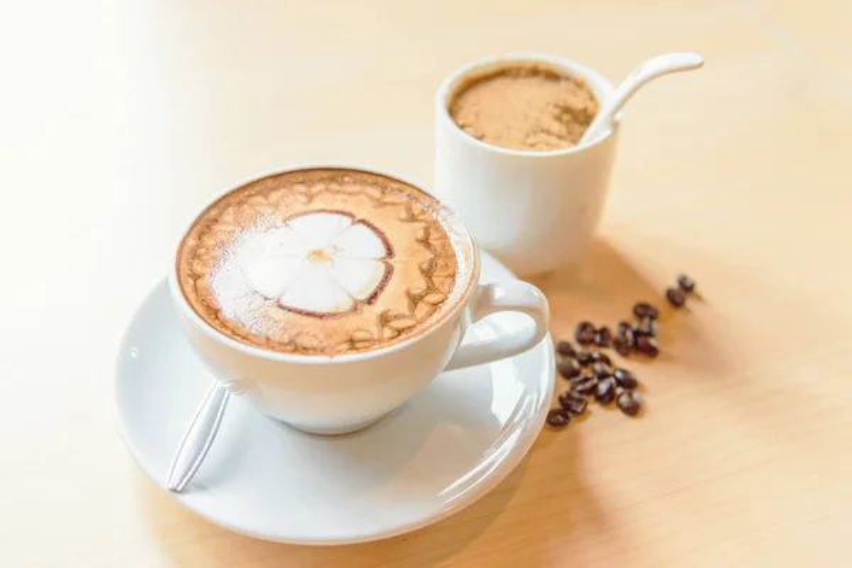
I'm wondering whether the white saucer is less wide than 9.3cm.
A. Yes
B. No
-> B.
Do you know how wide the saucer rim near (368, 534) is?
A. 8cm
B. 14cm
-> B.
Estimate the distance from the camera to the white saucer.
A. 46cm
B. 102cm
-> A.
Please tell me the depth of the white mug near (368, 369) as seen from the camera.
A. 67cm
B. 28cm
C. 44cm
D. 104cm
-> C.
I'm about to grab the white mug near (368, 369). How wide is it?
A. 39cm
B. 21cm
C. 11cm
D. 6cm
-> C.
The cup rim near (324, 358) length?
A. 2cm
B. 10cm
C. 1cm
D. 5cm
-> B.
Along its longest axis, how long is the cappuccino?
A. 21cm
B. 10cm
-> B.
